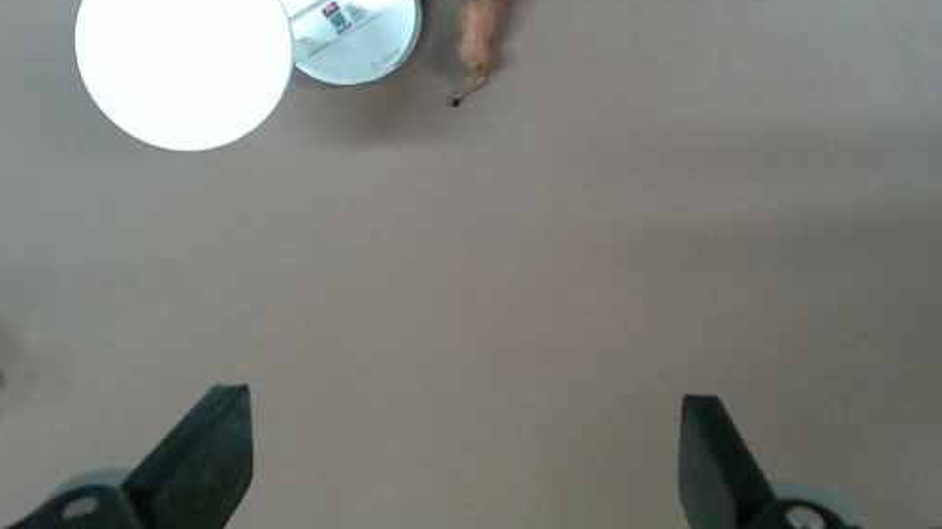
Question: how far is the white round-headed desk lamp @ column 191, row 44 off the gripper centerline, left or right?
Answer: Left by 169 mm

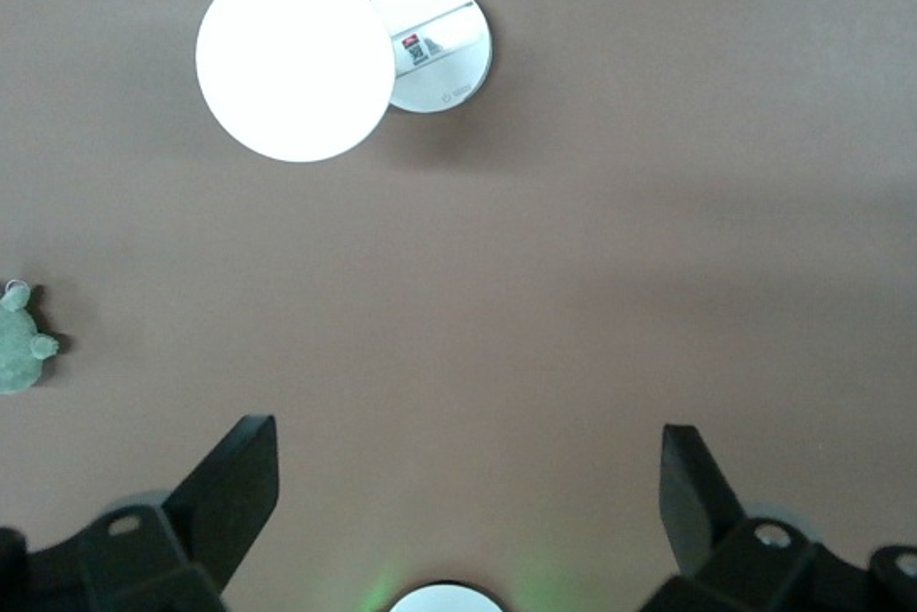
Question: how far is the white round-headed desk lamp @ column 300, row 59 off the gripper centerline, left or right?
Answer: Left by 116 mm

